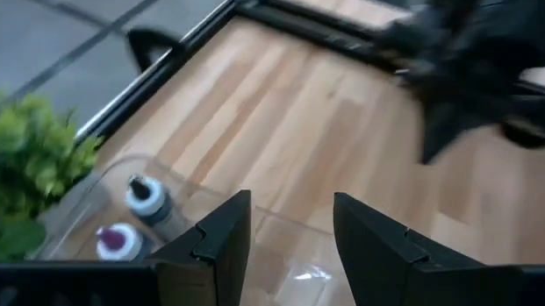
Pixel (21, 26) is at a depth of 71.2 inches.
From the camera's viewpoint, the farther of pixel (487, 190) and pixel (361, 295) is pixel (487, 190).
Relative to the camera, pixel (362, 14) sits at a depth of 21.3 inches.
